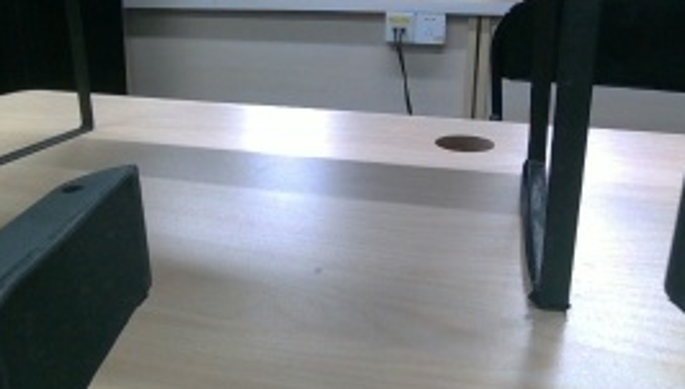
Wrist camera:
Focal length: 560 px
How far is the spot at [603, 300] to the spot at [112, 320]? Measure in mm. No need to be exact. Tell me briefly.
As the crow flies, the spot at [603, 300] to the spot at [112, 320] is 287 millimeters.
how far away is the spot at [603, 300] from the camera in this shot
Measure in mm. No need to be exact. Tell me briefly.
Looking through the camera, the spot at [603, 300] is about 307 millimeters away.
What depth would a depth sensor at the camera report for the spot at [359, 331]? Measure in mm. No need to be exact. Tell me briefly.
Measured from the camera, the spot at [359, 331] is 284 millimeters away.
